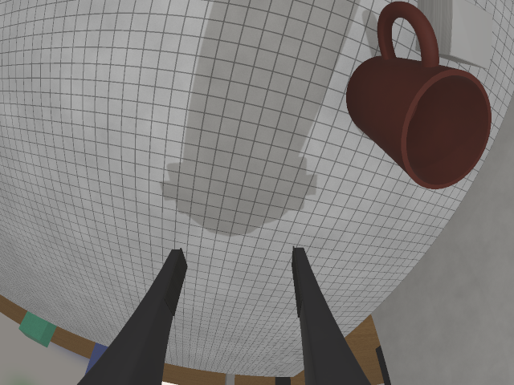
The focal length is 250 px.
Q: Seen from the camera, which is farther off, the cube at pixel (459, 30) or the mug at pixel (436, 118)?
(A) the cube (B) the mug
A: (B)
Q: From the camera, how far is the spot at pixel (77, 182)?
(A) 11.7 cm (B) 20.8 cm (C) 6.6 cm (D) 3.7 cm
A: (B)
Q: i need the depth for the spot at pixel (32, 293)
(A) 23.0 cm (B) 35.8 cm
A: (B)
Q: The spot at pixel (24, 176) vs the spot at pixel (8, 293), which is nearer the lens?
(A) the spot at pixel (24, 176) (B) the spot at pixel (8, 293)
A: (A)
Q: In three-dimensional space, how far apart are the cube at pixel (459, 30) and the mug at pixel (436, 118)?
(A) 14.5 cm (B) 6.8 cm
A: (B)
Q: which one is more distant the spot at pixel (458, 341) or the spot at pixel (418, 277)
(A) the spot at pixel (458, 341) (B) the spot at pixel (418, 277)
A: (B)
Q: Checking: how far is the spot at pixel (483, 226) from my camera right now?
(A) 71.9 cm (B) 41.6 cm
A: (B)
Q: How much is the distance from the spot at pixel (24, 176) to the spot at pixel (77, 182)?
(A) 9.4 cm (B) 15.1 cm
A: (A)
